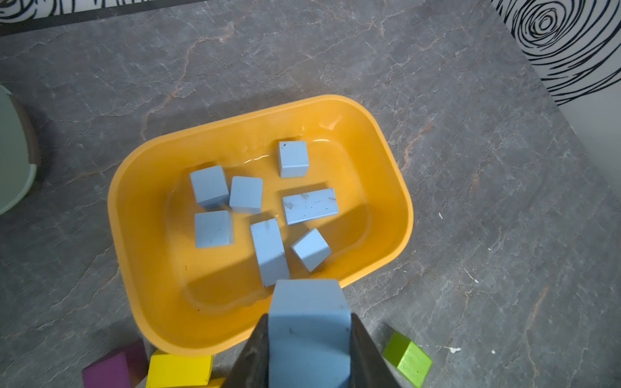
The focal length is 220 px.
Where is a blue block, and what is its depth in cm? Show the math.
Position in the image: (309, 317)
Opposite edges: (268, 333), (350, 333)
Span in pixels = 350 − 268 = 82 px
Actual span ≈ 3.0 cm
Depth = focal length × actual span / span in pixels = 220 × 3.0 / 82 = 8.0 cm
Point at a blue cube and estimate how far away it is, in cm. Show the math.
Position in the image: (292, 150)
Opposite edges: (279, 160), (308, 157)
Span in pixels = √((308 − 279)² + (160 − 157)²) = 29 px
Actual span ≈ 3.1 cm
Depth = focal length × actual span / span in pixels = 220 × 3.1 / 29 = 23.5 cm
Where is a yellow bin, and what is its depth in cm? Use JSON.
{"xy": [199, 296], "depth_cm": 21.4}
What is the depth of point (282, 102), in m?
0.28
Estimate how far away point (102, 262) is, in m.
0.21
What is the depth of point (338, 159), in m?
0.28
